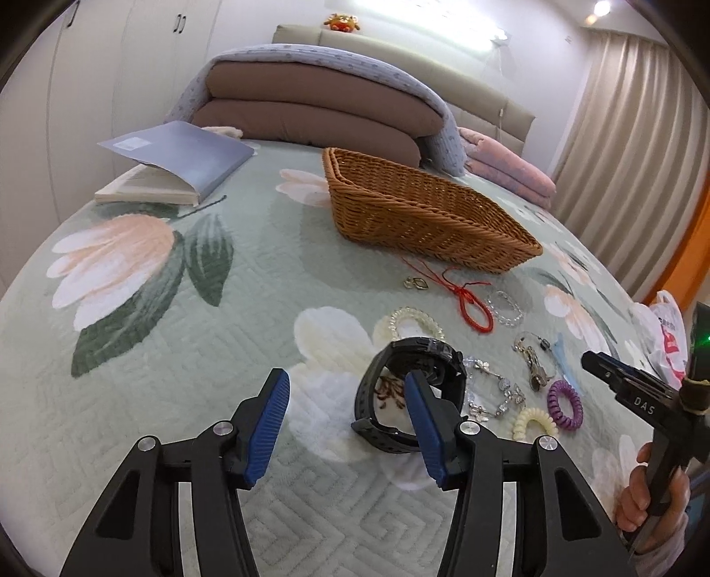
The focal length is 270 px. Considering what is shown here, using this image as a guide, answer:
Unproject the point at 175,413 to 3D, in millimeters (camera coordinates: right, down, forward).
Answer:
(-93, 59, 116)

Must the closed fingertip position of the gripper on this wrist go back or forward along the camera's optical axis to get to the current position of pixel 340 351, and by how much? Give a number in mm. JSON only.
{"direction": "forward", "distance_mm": 48}

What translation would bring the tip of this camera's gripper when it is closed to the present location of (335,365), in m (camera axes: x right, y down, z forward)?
(-0.009, 0.004, 0.038)

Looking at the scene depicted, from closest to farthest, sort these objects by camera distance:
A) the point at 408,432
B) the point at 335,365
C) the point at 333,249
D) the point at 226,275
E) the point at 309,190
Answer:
1. the point at 408,432
2. the point at 335,365
3. the point at 226,275
4. the point at 333,249
5. the point at 309,190

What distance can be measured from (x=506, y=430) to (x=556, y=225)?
1.35m

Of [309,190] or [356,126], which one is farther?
[356,126]

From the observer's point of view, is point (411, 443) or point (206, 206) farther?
point (206, 206)

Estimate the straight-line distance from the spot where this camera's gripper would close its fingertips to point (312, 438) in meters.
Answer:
0.04

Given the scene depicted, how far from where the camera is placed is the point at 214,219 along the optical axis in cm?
25.5

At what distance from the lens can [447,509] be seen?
113 mm

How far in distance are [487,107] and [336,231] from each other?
76.16 inches

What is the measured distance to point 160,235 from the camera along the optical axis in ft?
0.70

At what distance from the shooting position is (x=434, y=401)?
0.09 metres

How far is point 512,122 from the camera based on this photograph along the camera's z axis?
55.75 inches

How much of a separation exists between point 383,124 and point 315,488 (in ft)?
2.49

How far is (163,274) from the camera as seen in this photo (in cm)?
18.3

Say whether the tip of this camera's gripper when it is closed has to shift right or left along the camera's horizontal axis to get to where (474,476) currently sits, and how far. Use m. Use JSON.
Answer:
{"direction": "right", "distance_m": 0.031}

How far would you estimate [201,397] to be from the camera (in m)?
0.13

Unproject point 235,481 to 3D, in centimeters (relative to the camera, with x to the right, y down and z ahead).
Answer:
(-3.2, 5.0, 6.0)

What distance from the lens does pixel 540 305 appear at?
312 mm

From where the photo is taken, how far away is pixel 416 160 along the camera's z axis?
660 mm

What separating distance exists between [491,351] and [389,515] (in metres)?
0.17

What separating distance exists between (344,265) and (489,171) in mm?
1328

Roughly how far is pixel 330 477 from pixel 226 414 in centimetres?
6.3

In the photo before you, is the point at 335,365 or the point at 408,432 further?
the point at 335,365

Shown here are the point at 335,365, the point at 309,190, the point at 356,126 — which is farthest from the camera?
the point at 356,126

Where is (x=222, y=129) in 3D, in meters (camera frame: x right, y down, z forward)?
(-0.258, -0.356, 0.433)
